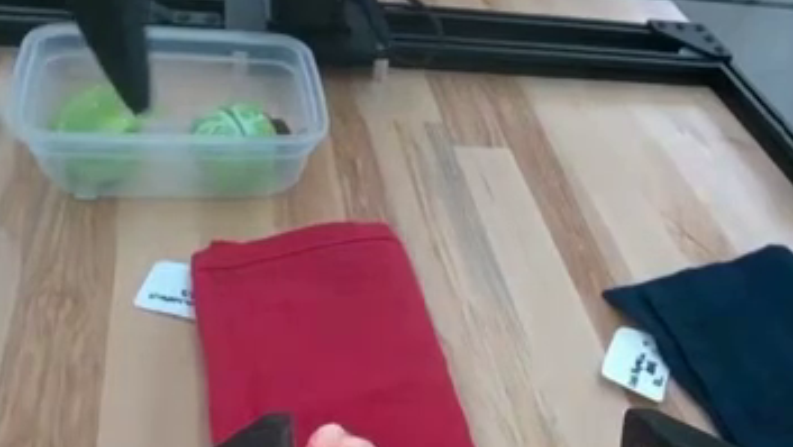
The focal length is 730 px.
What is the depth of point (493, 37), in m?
0.633
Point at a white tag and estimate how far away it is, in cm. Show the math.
Pixel: (636, 367)
Endpoints: (610, 351), (668, 374)
Span in the image = sqrt((668 - 610)**2 + (374 - 351)**2) = 62 px
Actual span ~ 3.4 cm
Distance from the camera = focal length * actual span / span in the image = 730 * 3.4 / 62 = 40.0 cm
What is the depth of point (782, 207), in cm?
54.0
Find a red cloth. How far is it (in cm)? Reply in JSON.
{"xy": [315, 329], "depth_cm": 37.0}
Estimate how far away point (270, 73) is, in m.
0.490
